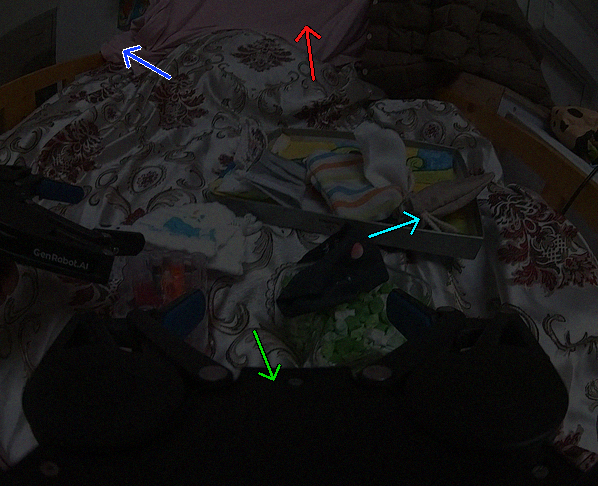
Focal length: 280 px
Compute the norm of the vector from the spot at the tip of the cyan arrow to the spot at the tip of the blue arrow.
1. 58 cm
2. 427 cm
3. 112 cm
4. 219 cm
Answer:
3
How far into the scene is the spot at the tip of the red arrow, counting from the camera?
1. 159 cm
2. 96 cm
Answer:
2
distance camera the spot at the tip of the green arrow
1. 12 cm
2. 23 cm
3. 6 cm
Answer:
3
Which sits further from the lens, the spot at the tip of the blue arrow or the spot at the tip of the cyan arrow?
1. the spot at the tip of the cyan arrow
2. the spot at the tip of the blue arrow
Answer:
2
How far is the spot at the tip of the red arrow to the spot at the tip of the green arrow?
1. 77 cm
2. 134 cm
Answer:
2
